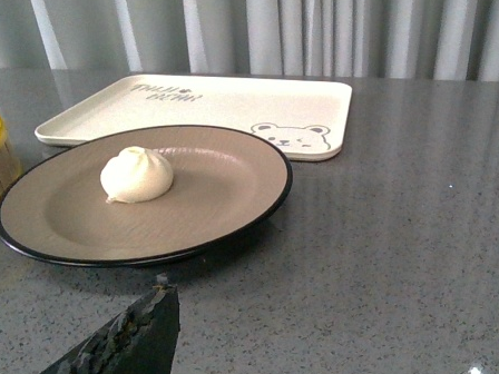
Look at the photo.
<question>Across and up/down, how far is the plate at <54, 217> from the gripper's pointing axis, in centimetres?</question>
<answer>left 20.5 centimetres and down 11.0 centimetres</answer>
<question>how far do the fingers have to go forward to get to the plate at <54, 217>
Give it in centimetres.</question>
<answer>20.5 centimetres</answer>
